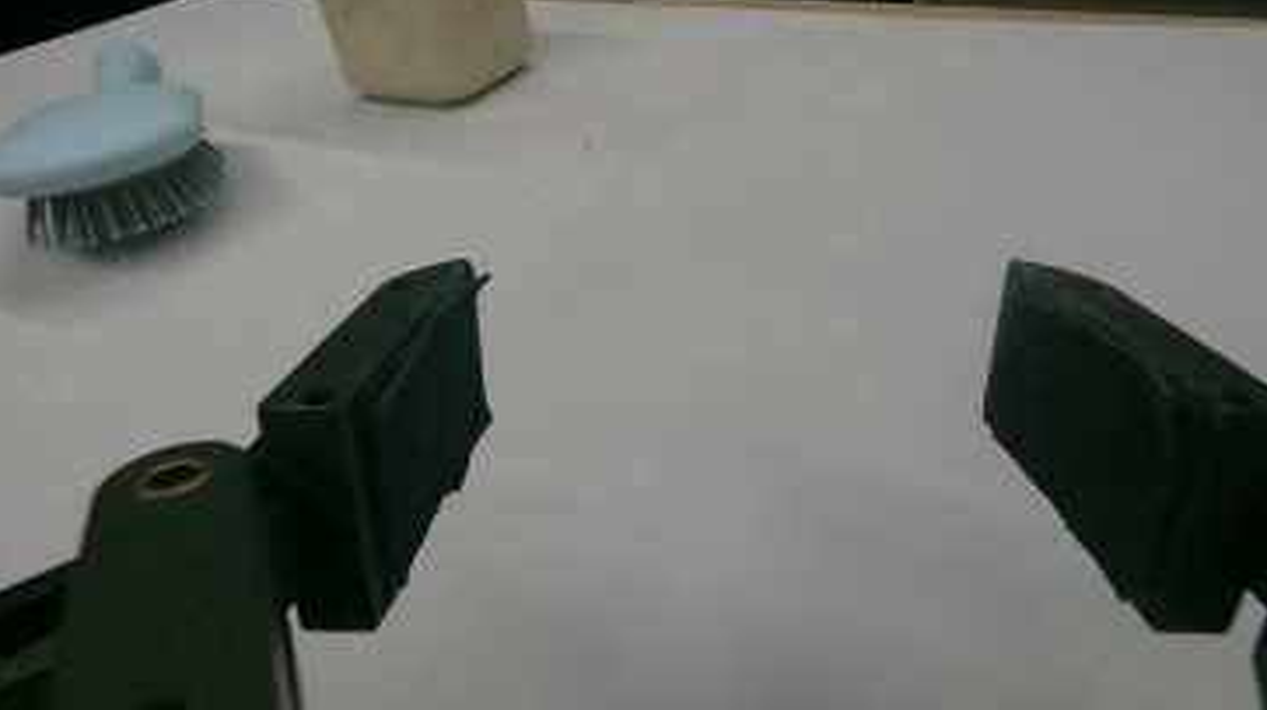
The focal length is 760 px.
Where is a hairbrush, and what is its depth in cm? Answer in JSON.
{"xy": [106, 159], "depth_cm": 24.8}
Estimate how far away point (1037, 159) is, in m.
0.284
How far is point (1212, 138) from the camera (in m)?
0.287
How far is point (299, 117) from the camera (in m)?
0.381
